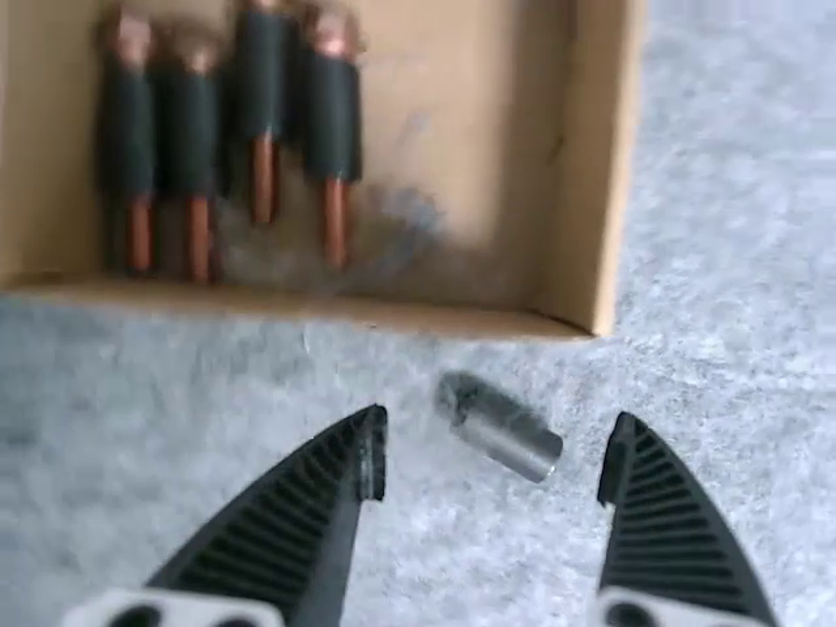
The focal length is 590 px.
distance the cardboard box at <594, 171> and the loose dark sleeve at <499, 426>
Roughly is fine. Say it as you would aloud. Three inches.
How far does the loose dark sleeve at <499, 426> extend at its longest? Roughly is fine. Say it as you would aloud. Two inches.
